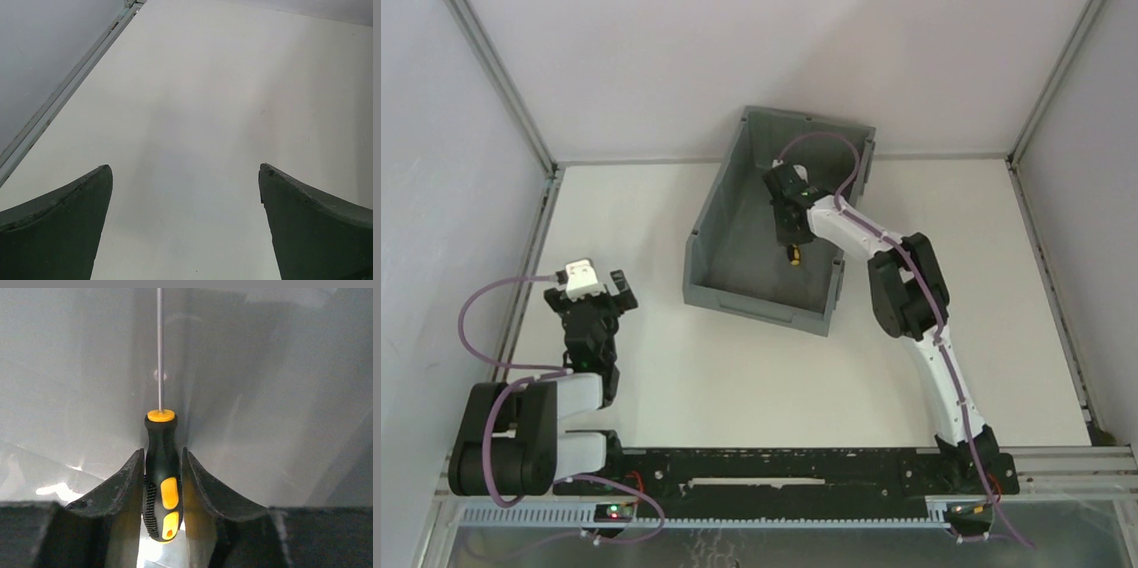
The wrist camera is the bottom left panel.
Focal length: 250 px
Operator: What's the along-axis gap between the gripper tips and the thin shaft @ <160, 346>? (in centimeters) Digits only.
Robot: 4.3
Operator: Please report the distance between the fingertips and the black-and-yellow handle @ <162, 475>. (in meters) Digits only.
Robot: 0.018
